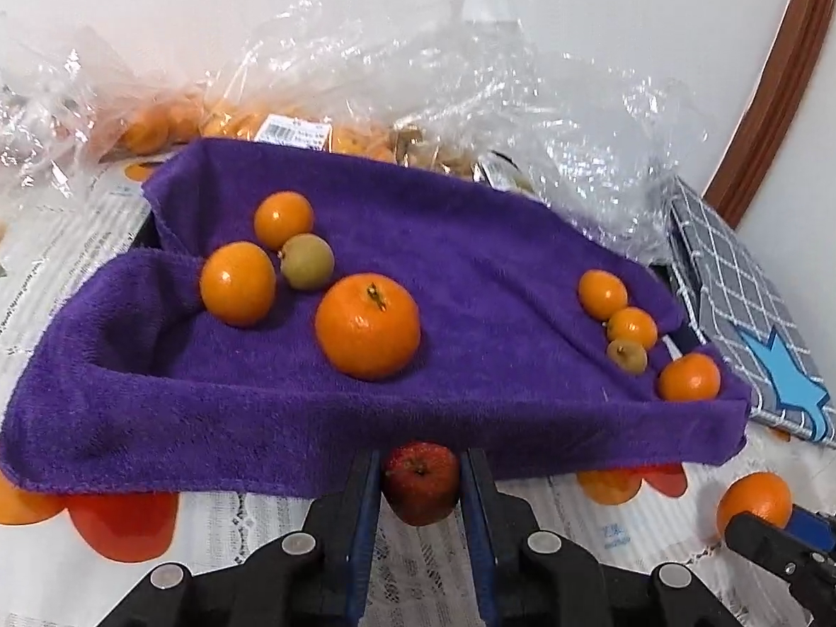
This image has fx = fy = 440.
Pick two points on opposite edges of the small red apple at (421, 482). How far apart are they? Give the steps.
Real span ≈ 2.3 cm
Edges: (421, 442), (421, 526)
Apparent span = 526 - 442 = 84 px
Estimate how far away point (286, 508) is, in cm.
13.3
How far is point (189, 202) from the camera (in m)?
0.19
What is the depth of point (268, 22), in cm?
28.1
